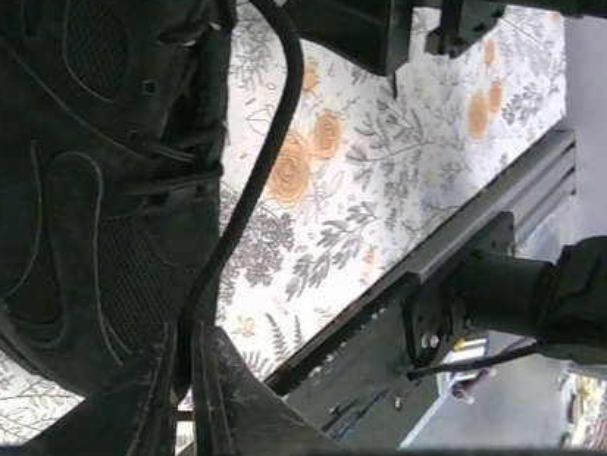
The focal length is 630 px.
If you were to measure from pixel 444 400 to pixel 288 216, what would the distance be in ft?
0.92

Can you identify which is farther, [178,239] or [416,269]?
[416,269]

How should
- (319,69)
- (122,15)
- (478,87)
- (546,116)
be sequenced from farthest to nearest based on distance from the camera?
(546,116), (478,87), (319,69), (122,15)

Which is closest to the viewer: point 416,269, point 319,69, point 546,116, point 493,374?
point 319,69

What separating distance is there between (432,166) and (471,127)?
0.246 feet

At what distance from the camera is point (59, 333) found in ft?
0.63

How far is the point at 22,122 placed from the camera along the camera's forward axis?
0.580ft

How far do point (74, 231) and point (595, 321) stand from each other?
39.0 cm

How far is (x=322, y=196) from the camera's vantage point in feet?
1.29

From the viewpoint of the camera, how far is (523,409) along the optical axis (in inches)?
29.16

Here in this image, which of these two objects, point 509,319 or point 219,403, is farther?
point 509,319

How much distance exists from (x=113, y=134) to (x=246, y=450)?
13.1 centimetres

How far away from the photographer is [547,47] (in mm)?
686

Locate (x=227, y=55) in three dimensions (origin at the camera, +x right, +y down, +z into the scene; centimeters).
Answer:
(-2.4, -5.3, 19.5)

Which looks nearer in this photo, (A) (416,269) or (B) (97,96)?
(B) (97,96)

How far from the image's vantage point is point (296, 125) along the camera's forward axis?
1.206ft

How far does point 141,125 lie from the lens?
184mm

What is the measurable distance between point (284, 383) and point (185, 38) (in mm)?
252

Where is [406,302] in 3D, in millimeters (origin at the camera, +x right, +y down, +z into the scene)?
(74, 56, 487)

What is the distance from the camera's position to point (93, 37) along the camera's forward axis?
17.1cm

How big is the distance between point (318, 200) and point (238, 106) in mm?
88

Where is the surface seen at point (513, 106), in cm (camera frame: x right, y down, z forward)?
(19.1, -11.2, 63.1)

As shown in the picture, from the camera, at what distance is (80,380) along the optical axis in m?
0.20
